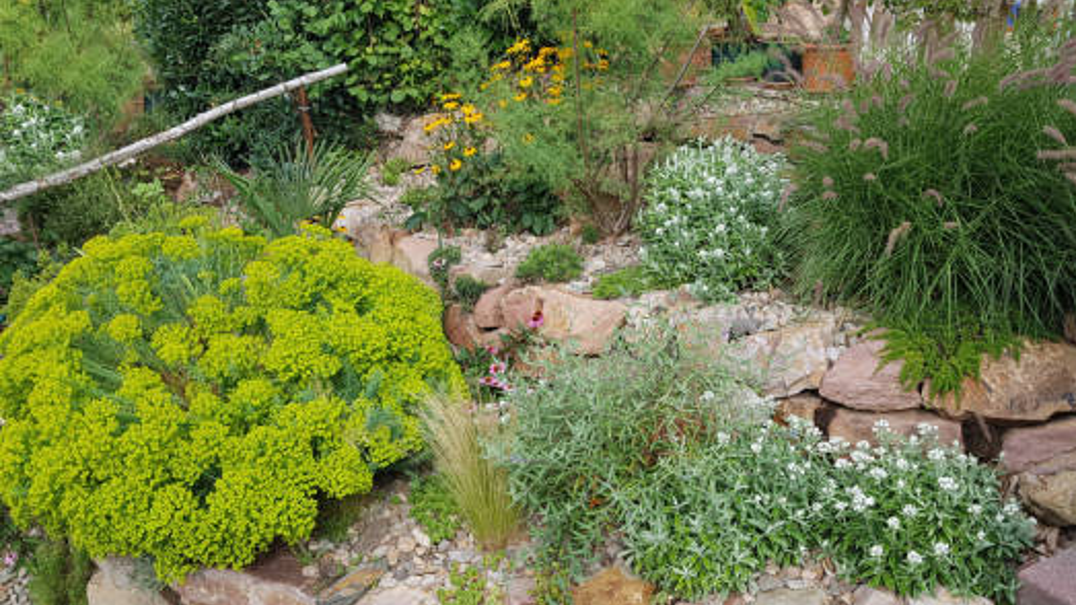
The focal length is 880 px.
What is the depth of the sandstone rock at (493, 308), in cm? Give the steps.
Edge pixels: (491, 288), (491, 330)
Physical size ≈ 21.6 cm
Apparent size = 330 − 288 = 42 px
Distance from the camera = focal length × physical size ÷ apparent size = 880 × 21.6 ÷ 42 = 452.6 cm
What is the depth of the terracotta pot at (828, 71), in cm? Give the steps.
Edge pixels: (801, 68), (855, 68)
Physical size ≈ 31.5 cm
Apparent size = 855 − 801 = 54 px
Distance from the camera = focal length × physical size ÷ apparent size = 880 × 31.5 ÷ 54 = 513.3 cm
